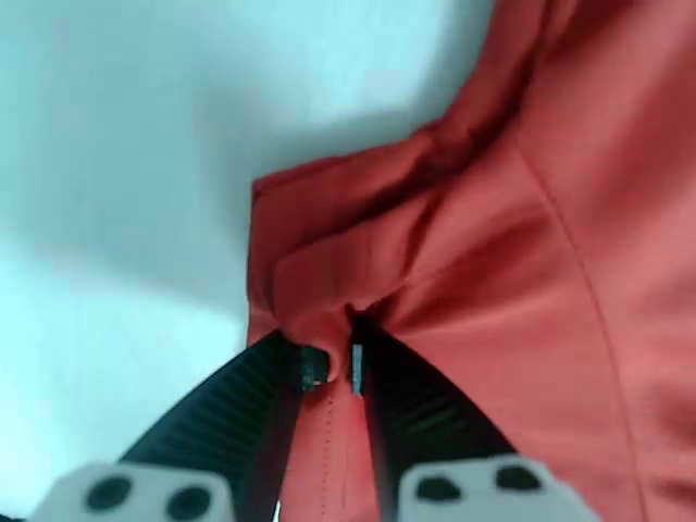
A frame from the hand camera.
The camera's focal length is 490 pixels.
What's the camera's distance to the spot at pixel [67, 244]? Round it. Answer: 10 cm
Of the spot at pixel [47, 349] and the spot at pixel [520, 464], which one is farther from the camera? Answer: the spot at pixel [47, 349]
Guess how far the spot at pixel [420, 418] is from the lens. Round it. Answer: 9 cm
distance from camera to the spot at pixel [195, 197]? Round it. Answer: 9 cm
Which sits further from the lens, the spot at pixel [207, 353] or the spot at pixel [252, 141]? Answer: the spot at pixel [207, 353]
Between the spot at pixel [420, 418] and the spot at pixel [520, 464], what's the distance? Round it. Answer: 2 cm
